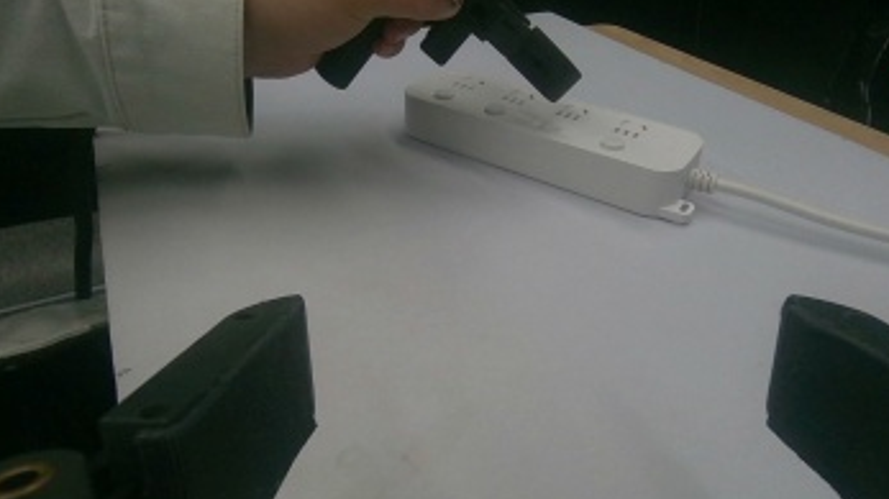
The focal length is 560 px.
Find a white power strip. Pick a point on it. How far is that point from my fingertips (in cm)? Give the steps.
Where the fingertips would meet: at (524, 318), depth ≈ 11.2 cm
White power strip: at (587, 149), depth ≈ 33.0 cm
Forward = object depth - fingertip depth = 33.0 - 11.2 = 21.8 cm
Right of the fingertips ≈ 5.5 cm
Down from the fingertips ≈ -8.7 cm
Distance = √(forward² + right² + down²) = √(21.8² + 5.5² + (-8.7)²) = 24.1 cm
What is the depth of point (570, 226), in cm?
32.0
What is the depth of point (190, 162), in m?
0.356
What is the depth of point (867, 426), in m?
0.077
